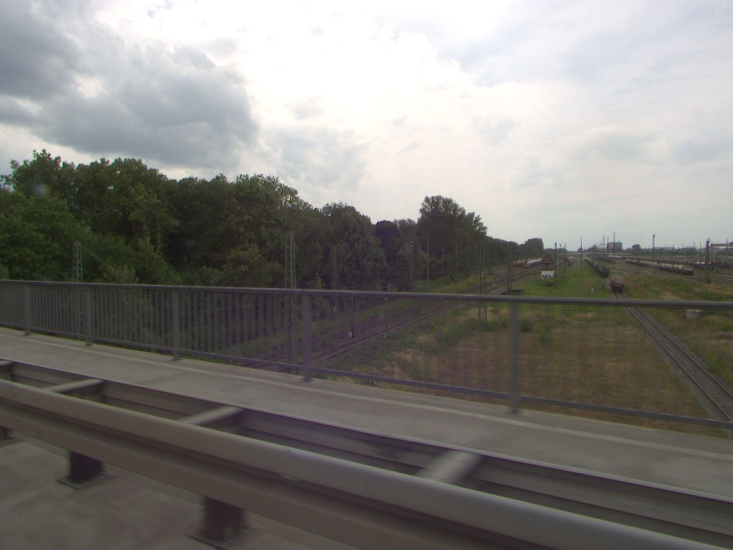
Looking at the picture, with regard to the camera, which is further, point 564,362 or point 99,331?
point 564,362

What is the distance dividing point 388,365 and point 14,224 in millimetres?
39796

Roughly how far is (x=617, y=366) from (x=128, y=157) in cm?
6830

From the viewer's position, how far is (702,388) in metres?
39.1

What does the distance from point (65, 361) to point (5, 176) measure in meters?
79.6

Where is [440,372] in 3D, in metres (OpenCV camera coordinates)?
(5.81, 7.36, 41.00)

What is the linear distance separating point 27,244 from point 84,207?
22921 mm

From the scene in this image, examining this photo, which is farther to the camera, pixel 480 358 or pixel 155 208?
pixel 155 208

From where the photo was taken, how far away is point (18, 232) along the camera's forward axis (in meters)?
51.8

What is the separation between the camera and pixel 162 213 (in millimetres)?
75968

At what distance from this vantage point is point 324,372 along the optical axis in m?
43.9

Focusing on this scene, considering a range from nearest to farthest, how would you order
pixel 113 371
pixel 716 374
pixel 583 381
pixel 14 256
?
pixel 113 371, pixel 583 381, pixel 716 374, pixel 14 256

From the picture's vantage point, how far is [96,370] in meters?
6.58

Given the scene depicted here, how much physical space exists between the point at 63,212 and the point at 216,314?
6214 cm

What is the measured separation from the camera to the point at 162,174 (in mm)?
79423

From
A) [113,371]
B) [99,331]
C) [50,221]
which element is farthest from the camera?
[50,221]

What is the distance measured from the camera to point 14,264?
166 feet

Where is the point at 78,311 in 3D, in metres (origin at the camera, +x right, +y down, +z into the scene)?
(-4.86, 0.59, 8.81)

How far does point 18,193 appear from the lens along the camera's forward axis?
57545 mm

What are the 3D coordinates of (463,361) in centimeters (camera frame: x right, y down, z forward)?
(899, 763, 4855)

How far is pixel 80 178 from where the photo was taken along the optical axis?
7289 centimetres

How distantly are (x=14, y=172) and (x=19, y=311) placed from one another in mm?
74979

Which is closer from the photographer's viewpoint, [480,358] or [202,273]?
[480,358]
